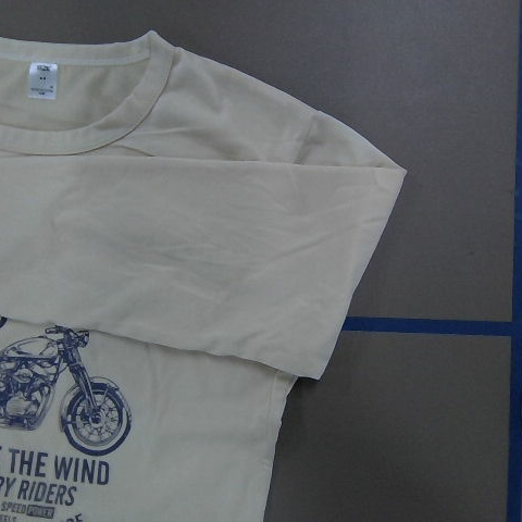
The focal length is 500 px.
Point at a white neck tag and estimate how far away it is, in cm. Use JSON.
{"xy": [41, 73], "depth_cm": 36.7}
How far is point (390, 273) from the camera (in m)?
0.353
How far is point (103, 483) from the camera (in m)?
0.353
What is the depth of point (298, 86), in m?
0.360
